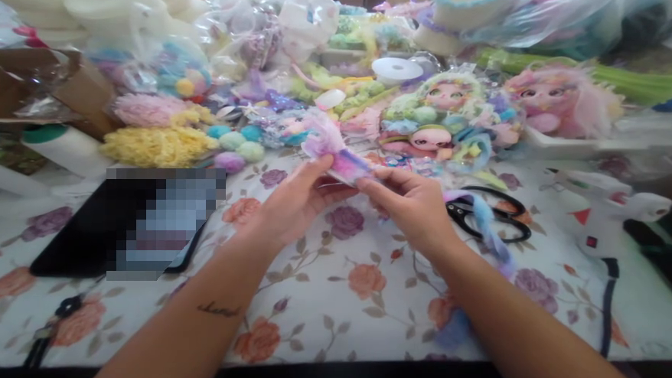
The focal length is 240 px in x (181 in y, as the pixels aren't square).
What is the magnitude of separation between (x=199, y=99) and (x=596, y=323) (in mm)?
626

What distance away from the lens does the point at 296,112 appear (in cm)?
37.2

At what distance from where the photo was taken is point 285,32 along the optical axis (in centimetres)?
37.3

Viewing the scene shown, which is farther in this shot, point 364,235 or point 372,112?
point 372,112

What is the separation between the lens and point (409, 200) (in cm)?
22.4

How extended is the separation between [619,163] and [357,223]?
438mm

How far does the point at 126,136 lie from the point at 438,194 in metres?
0.37

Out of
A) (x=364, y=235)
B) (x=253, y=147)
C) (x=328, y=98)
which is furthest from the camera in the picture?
(x=328, y=98)

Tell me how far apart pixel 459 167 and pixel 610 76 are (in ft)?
1.05

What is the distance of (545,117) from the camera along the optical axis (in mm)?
319

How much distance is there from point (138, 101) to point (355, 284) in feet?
1.24

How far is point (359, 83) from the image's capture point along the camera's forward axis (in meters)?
0.38

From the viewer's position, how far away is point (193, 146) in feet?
1.04

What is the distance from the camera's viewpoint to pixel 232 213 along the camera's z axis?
305 millimetres

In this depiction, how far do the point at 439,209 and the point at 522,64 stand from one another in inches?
16.18

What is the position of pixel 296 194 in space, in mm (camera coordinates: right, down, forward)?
(-37, 6, 228)

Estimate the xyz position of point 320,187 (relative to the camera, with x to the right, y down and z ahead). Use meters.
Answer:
(-0.020, -0.004, 0.309)

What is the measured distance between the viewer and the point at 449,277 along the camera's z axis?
0.24 m

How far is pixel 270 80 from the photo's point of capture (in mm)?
409

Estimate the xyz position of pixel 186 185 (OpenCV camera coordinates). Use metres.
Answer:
(-0.230, -0.008, 0.377)

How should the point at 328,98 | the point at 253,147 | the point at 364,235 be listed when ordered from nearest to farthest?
the point at 364,235
the point at 253,147
the point at 328,98

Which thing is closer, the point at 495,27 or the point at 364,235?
the point at 364,235

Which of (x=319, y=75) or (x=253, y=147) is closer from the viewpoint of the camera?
(x=253, y=147)
